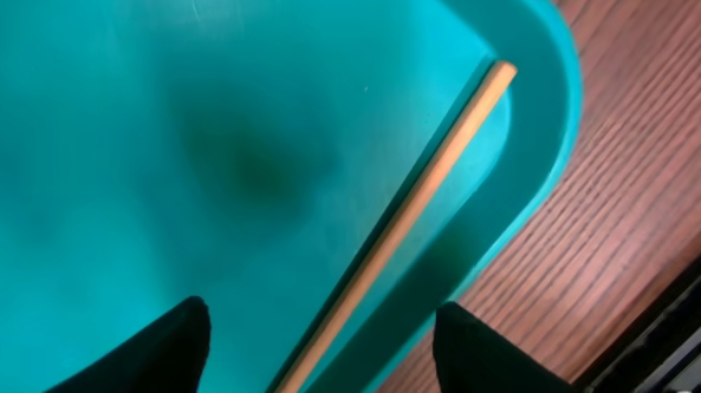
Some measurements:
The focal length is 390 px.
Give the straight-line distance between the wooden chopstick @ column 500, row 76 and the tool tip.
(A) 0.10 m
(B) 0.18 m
(A) 0.10 m
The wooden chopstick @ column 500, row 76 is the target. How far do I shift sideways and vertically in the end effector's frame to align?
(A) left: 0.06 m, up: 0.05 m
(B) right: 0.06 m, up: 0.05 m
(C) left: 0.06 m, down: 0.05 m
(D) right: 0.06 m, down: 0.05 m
(B) right: 0.06 m, up: 0.05 m
